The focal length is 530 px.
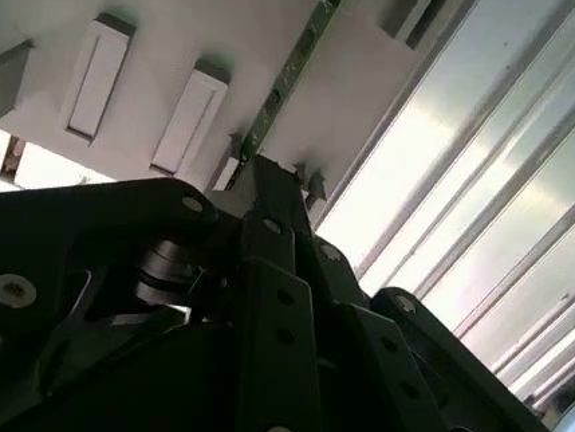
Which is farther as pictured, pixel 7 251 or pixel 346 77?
pixel 346 77

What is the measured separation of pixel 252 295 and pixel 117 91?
0.184 metres

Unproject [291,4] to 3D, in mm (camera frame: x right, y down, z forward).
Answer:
(2, -91, 230)

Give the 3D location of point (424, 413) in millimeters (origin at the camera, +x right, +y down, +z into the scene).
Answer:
(21, 30, 83)

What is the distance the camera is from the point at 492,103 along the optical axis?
265mm

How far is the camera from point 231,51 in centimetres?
23.8

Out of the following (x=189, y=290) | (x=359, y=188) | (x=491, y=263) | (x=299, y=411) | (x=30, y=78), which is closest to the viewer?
(x=299, y=411)

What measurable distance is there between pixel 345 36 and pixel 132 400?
0.669 ft

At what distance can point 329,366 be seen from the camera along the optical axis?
0.097 m

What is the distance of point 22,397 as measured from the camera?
69mm

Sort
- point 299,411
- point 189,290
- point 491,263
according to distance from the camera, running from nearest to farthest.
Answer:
point 299,411
point 189,290
point 491,263

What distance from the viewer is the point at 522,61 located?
0.255m

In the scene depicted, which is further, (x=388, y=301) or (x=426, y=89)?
(x=426, y=89)

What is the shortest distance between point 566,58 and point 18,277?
0.260m

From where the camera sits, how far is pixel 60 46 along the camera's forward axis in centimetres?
23.2

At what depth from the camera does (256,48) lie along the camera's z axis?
238mm

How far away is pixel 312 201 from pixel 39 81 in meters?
0.141

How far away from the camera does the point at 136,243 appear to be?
0.336 feet

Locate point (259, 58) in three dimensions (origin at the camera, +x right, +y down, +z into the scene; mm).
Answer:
(-13, -71, 241)

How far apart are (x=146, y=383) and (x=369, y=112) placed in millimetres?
207

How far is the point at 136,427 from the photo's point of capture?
0.065 m

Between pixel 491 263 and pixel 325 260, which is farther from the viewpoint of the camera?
pixel 491 263

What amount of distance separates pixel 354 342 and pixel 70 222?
0.179ft
